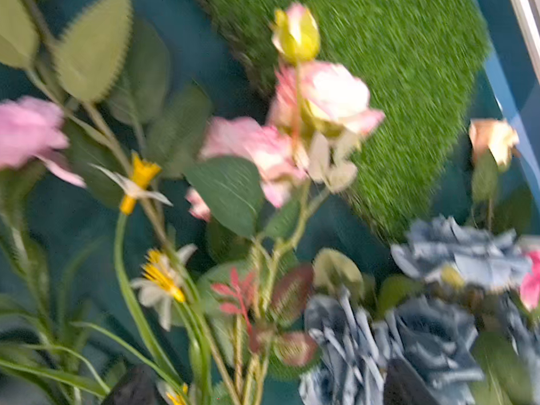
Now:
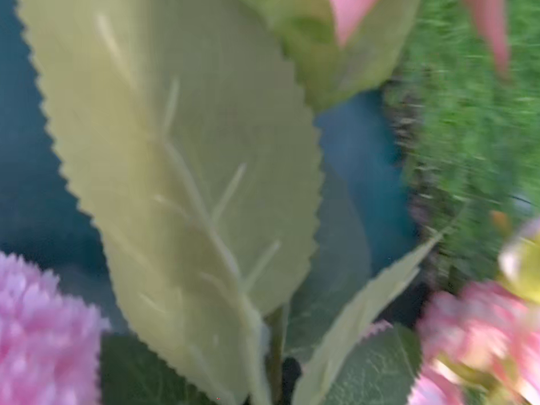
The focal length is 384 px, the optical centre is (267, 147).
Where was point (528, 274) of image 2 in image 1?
[284, 39]
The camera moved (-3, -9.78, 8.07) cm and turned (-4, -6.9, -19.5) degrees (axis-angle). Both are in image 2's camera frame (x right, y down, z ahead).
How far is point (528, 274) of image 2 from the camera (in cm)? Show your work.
Match in image 1: (284, 39)
Lens distortion: small, but non-square pixels can throw off triangulation
Estimated depth ≈ 12.4 cm
